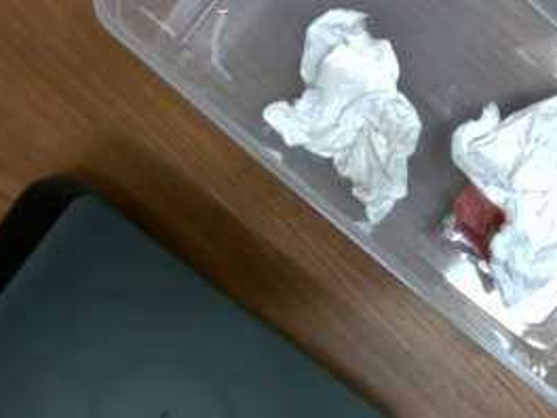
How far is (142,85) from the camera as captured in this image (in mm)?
434

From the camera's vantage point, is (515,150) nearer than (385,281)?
Yes

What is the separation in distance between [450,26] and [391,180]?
10.3cm

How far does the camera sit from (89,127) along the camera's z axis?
0.438 metres

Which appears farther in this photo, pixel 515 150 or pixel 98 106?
pixel 98 106

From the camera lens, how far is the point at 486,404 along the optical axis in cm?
40.4

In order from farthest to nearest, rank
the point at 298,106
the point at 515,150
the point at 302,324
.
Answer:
the point at 302,324
the point at 298,106
the point at 515,150

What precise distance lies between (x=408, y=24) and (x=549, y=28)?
85 mm

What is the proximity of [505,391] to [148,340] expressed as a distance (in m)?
0.219

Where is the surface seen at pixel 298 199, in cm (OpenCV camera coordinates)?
(1.4, -0.6, 42.2)

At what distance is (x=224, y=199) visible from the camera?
0.427m

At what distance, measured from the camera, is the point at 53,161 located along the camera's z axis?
441 mm

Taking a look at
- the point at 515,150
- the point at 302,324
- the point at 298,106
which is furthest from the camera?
the point at 302,324

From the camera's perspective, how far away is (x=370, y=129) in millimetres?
390

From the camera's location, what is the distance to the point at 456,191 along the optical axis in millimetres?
402

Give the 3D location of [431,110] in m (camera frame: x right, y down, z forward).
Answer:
(0.092, -0.059, 0.406)

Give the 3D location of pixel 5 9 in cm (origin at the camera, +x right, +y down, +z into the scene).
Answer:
(-15.9, -11.9, 44.6)

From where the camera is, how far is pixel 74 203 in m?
0.435

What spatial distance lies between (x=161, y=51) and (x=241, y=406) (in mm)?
217

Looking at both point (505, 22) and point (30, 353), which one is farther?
point (30, 353)

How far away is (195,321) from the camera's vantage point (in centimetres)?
42.6

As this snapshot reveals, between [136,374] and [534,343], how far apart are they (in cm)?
24.3
